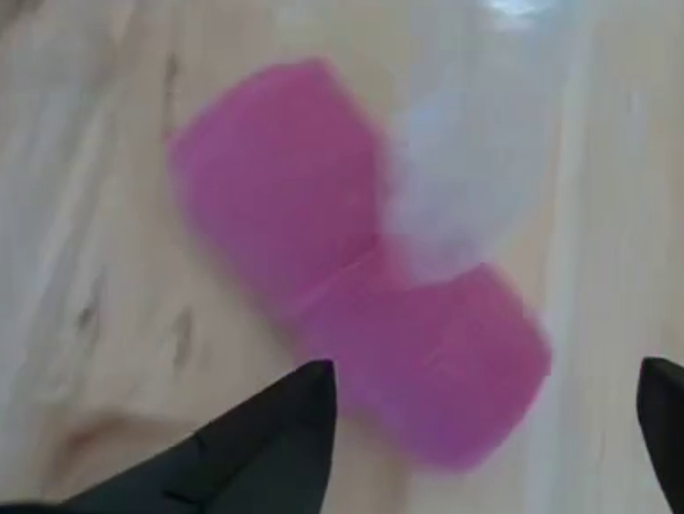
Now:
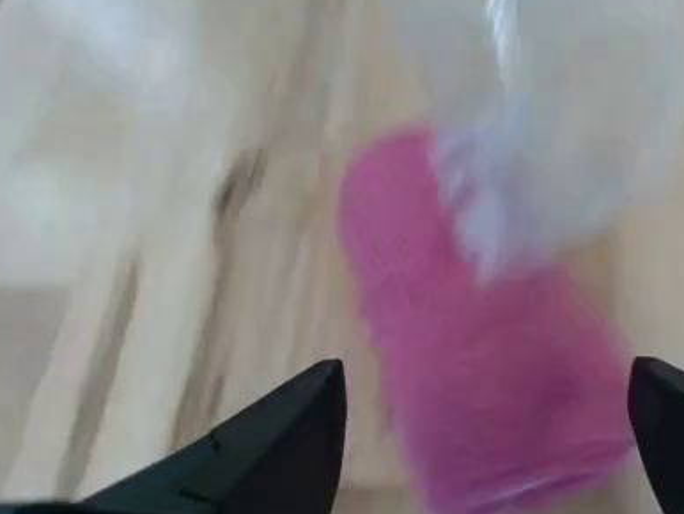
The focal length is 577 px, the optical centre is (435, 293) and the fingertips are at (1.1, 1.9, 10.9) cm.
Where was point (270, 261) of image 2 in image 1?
[46, 115]
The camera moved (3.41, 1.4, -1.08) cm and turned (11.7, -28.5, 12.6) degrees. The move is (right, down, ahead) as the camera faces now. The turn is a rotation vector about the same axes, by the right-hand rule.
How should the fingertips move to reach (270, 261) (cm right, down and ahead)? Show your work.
Same point in image 1: (46, 115)
Lens distortion: small
With the camera's turn undone = (46, 115) rotated by (-11.7, 28.5, -12.6) degrees = (372, 301)
Disparity in x = 372 - 270 = 102 px
Pixels from centre = 372 - 435 = -63 px
Depth = (focal length × move right - pixels from centre × move ahead) / disparity = (577 × 3.41 - (-63) × (-1.08)) / 102 = (1967.57 - 68.04) / 102 = 1899.53 / 102 = 18.6 cm
Right of the camera = (x - centre x) × depth / focal length = (270 - 435) × 18.6 / 577 = -5.3 cm
Down from the camera = (y - centre y) × depth / focal length = (261 - 293) × 18.6 / 577 = -1.0 cm
From the fingertips = (right, down, depth) - fingertips = (-5.3, -1.0, 18.6) - (1.1, 1.9, 10.9) = (-6.4, -2.9, 7.7) cm
Would the fingertips close on that exact spot? no
